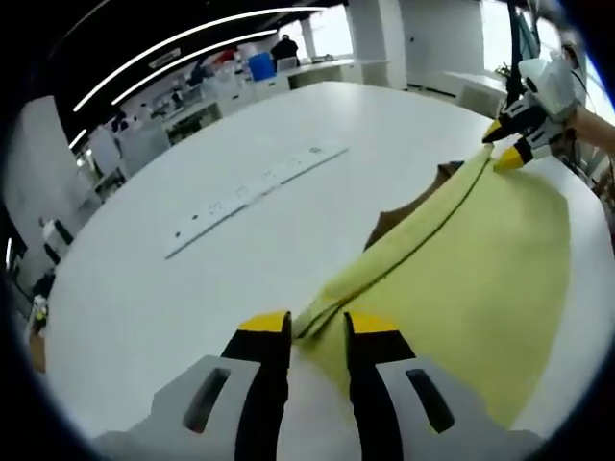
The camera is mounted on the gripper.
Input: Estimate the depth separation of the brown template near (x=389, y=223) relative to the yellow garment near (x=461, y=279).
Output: Seen from the camera, the brown template near (x=389, y=223) lies further off than the yellow garment near (x=461, y=279) by about 5.2 cm.
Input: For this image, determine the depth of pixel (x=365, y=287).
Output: The distance from the camera to pixel (x=365, y=287) is 14.0 cm.
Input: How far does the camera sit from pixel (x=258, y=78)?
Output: From where the picture was taken, pixel (x=258, y=78) is about 182.0 cm away.
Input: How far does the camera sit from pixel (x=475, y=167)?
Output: In camera coordinates, pixel (x=475, y=167) has a depth of 20.1 cm.
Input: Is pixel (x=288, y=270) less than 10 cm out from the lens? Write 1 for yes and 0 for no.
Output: 0
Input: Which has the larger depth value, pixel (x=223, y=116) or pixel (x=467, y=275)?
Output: Depth comparison of pixel (x=223, y=116) and pixel (x=467, y=275): the farther is pixel (x=223, y=116).
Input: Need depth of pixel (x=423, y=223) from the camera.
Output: The camera's distance to pixel (x=423, y=223) comes out to 16.4 cm.
